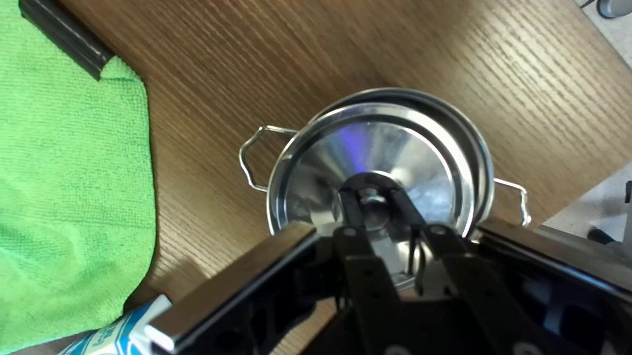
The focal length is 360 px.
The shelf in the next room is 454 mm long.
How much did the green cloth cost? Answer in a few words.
Can't tell from the photo.
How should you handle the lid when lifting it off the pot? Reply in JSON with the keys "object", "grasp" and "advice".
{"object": "lid", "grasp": "the knob at its centre", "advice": "grip firmly and lift straight up, keeping it level so it doesn't knock the pot"}
Which has the lower depth value, the round metal lid @ 424,153 or point 330,337?
Point 330,337.
Depth-wise, which is further back, point 399,126 or point 142,165?
Point 142,165.
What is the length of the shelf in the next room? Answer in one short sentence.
The shelf in the next room is 454 mm long.
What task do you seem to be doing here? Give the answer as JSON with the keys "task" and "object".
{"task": "placing a lid on a pot or taking it off", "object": "metal lid"}
I'd like the distance from the camera to point 430,270.
0.107 m.
Of point 63,249 and point 416,134, which lies nearer to the camera?
Point 416,134.
